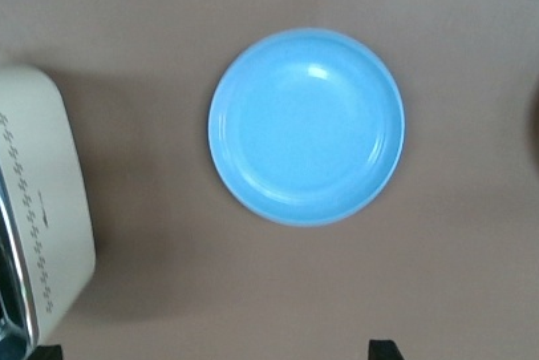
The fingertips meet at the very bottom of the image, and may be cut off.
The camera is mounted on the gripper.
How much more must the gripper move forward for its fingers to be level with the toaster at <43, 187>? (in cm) 27.9 cm
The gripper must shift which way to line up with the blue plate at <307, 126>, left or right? right
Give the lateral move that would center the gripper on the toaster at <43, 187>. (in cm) left: 17.0 cm
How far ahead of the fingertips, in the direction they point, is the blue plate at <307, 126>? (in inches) 15.0 in
